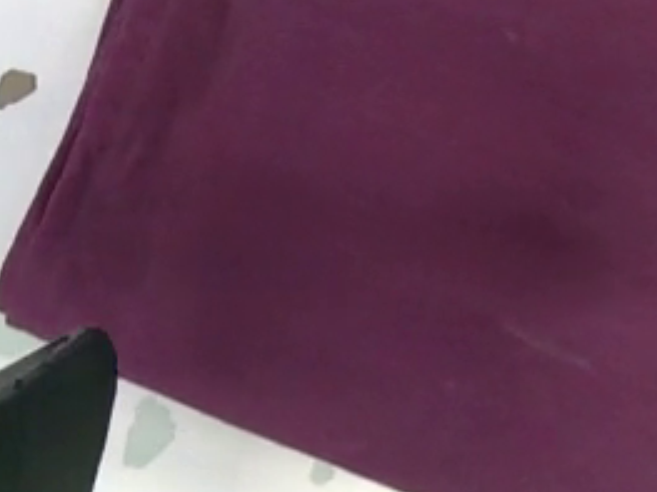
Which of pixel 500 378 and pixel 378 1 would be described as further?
pixel 500 378

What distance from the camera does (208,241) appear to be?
0.637 ft

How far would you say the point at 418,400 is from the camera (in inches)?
8.03

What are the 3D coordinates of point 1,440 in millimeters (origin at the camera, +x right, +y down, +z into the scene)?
(-36, 22, 116)

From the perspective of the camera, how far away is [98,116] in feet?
0.626

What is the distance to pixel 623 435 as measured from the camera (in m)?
0.201

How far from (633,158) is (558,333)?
39 millimetres

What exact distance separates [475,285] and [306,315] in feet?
0.114

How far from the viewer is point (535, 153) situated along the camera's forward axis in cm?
18.4

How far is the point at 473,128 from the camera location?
0.184 metres

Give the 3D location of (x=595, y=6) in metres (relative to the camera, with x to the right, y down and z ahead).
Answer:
(0.049, -0.044, 0.174)

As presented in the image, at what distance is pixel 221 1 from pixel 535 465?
0.115 meters

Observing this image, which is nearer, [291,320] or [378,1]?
[378,1]

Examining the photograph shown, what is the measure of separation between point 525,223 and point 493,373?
33mm

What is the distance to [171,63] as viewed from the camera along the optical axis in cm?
18.7

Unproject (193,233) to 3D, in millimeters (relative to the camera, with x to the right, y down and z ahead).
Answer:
(-25, -3, 192)

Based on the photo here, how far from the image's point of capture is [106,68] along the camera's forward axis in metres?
0.188

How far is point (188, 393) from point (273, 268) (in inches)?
1.21

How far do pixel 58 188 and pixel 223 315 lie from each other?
40mm

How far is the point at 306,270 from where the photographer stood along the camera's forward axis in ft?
0.647
